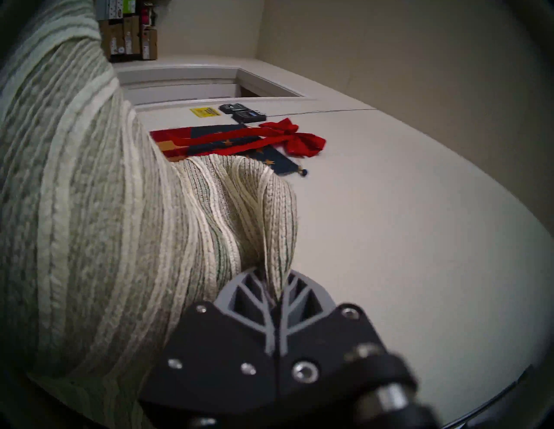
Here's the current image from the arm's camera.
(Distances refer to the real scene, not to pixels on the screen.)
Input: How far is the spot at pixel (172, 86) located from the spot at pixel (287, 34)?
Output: It's about 1.34 m.
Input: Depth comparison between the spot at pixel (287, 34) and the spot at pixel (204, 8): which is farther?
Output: The spot at pixel (287, 34) lies farther out.
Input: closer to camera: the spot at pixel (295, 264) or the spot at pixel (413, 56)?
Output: That's the spot at pixel (295, 264).
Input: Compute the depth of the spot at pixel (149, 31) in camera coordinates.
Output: About 1.33 m.
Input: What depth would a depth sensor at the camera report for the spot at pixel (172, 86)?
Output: 1.43 m, roughly.
